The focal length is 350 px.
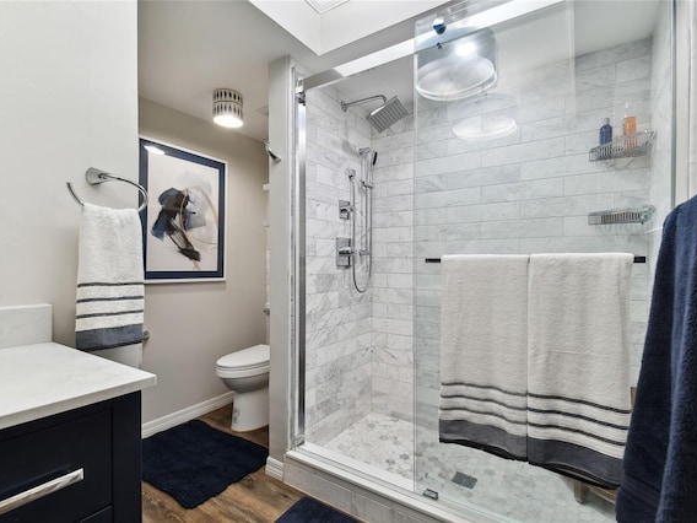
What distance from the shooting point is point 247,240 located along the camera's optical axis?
9.78 ft

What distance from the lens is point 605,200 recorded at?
1547 millimetres

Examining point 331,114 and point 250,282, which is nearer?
point 331,114

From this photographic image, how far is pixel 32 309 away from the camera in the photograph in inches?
42.2

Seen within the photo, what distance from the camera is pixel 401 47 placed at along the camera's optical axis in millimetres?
1759

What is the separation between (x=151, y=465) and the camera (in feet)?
6.43

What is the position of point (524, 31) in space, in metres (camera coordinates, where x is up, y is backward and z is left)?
(1.03, -1.55, -0.79)

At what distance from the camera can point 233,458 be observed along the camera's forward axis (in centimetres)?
205

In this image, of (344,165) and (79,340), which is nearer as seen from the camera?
(79,340)

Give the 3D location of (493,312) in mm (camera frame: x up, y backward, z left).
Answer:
(-187, -1276, -537)

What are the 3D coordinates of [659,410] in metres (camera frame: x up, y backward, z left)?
(-0.30, -0.68, -0.62)

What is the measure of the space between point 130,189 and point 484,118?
160cm

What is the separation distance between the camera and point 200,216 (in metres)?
2.62

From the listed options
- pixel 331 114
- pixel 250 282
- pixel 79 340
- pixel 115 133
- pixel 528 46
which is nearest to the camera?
pixel 79 340

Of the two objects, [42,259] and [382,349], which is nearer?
[42,259]

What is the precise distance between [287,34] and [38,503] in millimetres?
1948

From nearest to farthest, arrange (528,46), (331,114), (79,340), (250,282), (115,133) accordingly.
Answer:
(79,340)
(115,133)
(528,46)
(331,114)
(250,282)

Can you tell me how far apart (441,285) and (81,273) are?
4.28 ft

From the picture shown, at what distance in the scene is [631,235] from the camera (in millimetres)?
1383

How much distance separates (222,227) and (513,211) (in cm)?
211

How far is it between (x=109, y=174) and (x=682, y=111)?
1949 millimetres

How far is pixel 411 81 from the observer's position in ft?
6.93

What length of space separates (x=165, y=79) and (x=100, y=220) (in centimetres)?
139
